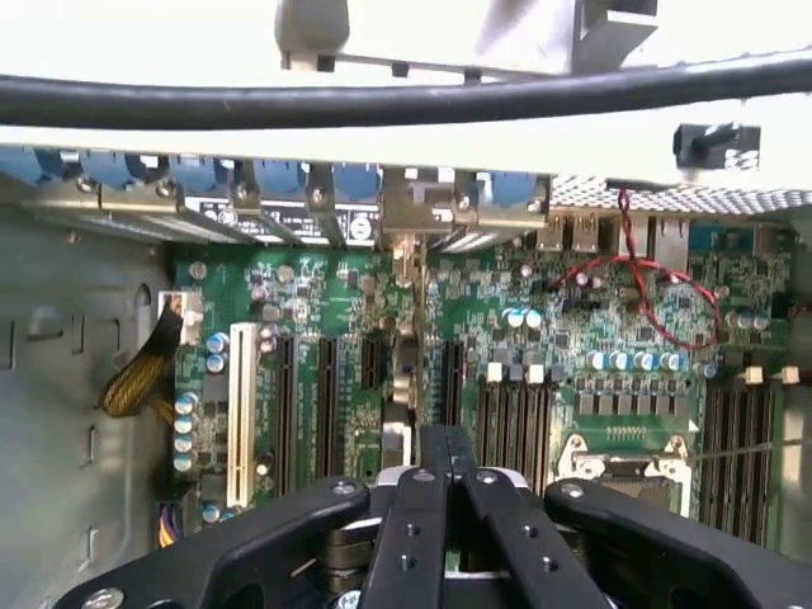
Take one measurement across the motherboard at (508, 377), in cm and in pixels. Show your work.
Real size ≈ 31.0 cm
Opposite edges: (175, 370), (790, 383)
Size in pixels = √((790 − 175)² + (383 − 370)²) = 615 px
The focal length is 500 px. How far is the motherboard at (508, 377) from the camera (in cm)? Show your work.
Depth = focal length × real size ÷ size in pixels = 500 × 31.0 ÷ 615 = 25.2 cm
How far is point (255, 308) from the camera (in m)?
0.24
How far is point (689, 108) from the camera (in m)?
0.10
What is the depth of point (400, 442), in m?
0.18
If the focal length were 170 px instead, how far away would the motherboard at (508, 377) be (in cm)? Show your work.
Depth = focal length × real size ÷ size in pixels = 170 × 31.0 ÷ 615 = 8.6 cm
